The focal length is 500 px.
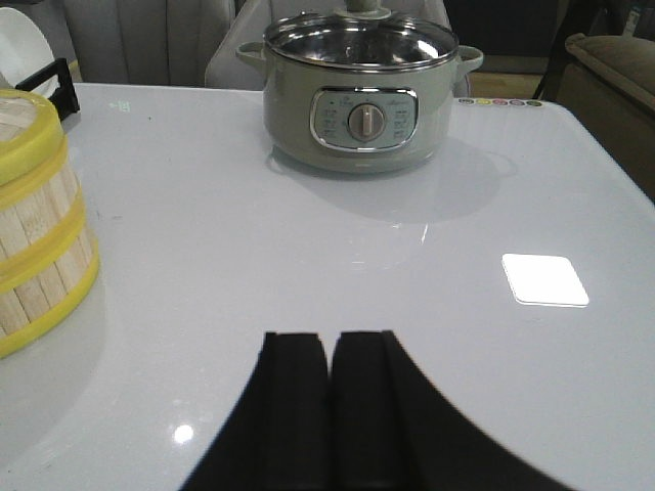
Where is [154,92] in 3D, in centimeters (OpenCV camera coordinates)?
(-28.3, -23.5, 84.3)

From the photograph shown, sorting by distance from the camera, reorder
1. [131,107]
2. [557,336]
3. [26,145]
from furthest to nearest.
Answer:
[131,107]
[557,336]
[26,145]

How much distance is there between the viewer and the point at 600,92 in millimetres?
1422

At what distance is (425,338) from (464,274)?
3.79 inches

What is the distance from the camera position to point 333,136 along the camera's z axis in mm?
569

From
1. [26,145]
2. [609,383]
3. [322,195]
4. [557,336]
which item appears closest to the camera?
[26,145]

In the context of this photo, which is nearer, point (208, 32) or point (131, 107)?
point (131, 107)

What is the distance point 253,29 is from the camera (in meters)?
0.94

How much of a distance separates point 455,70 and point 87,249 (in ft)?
1.49

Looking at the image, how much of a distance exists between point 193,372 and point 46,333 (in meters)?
0.13

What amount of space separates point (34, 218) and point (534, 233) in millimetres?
470

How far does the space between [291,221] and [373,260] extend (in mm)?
107

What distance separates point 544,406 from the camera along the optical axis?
14.48 inches

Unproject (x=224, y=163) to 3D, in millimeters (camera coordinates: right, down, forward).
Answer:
(-129, -91, 653)

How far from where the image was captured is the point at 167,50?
148.5cm

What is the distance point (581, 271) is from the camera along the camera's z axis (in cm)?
49.3

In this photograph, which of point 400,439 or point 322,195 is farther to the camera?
point 322,195

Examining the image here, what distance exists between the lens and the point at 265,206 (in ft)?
1.88

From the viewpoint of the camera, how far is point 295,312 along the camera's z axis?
0.43 metres

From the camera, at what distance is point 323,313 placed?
433 mm

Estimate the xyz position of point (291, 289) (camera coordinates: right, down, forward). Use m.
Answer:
(-0.030, 0.051, 0.456)

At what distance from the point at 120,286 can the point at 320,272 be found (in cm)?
18.2

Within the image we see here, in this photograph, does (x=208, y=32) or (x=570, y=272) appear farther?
(x=208, y=32)
